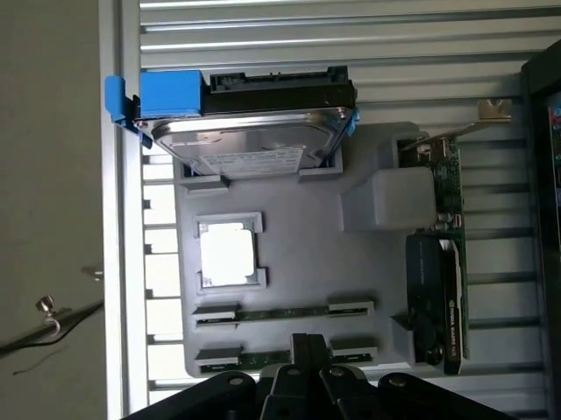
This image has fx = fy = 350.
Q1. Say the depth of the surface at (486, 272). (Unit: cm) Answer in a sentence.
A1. Looking through the camera, the surface at (486, 272) is about 30.2 cm away.

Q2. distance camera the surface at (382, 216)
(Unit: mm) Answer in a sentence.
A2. Measured from the camera, the surface at (382, 216) is 163 mm away.

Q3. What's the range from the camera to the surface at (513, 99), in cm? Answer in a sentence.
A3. Looking through the camera, the surface at (513, 99) is about 30.8 cm away.

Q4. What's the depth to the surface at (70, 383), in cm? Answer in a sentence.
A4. The surface at (70, 383) lies at roughly 115.6 cm from the camera.

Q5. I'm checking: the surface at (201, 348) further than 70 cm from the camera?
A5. Nope.

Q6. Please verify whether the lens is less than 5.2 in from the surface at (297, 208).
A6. Nope.

